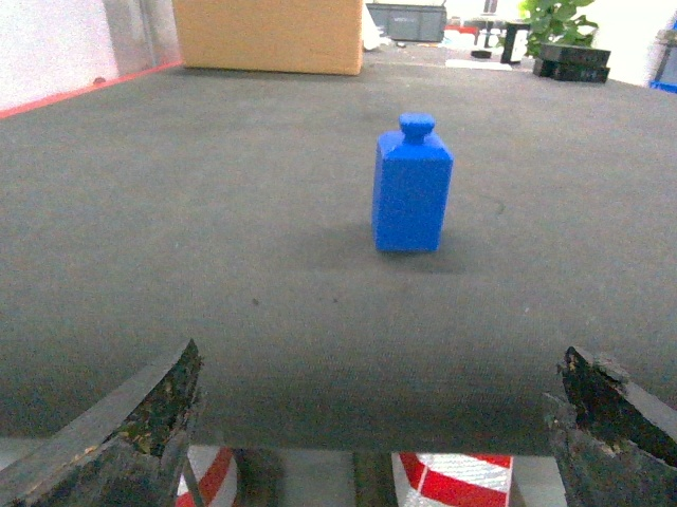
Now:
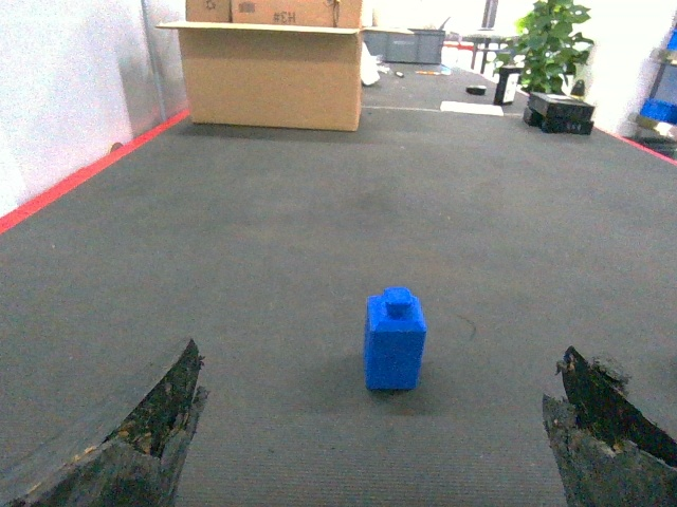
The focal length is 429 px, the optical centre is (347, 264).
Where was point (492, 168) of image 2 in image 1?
[505, 101]
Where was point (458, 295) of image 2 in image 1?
[480, 181]
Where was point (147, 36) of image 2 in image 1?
out of view
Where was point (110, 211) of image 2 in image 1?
[85, 120]
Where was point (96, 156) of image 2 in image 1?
[76, 84]
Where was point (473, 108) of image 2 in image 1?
[479, 65]
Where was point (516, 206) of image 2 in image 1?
[536, 125]
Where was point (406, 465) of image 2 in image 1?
[430, 316]
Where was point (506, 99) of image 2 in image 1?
[514, 58]
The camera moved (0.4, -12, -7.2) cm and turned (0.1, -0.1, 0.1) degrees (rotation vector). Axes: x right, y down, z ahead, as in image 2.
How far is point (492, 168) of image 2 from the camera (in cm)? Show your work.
Same point in image 1: (505, 101)
Lens distortion: small
Without the rotation = (505, 101) rotated by (-0.1, 0.1, -0.1) degrees = (505, 101)
Shift in y = 101 - 168 = -67 px
Pixels from centre = 101 - 264 = -163 px
Depth = (focal length * move down - pixels from centre * move ahead) / shift = (429 * (-12) - (-163) * (-7.2)) / (-67) = (-5148 - 1173.6) / (-67) = -6321.6 / (-67) = 94.4 cm
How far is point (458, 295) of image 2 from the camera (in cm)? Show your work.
Same point in image 1: (480, 181)
Lens distortion: small
Without the rotation = (480, 181) rotated by (-0.1, 0.1, -0.1) degrees = (481, 181)
Shift in y = 181 - 295 = -114 px
Pixels from centre = 181 - 264 = -83 px
Depth = (focal length * move down - pixels from centre * move ahead) / shift = (429 * (-12) - (-83) * (-7.2)) / (-114) = (-5148 - 597.6) / (-114) = -5745.6 / (-114) = 50.4 cm
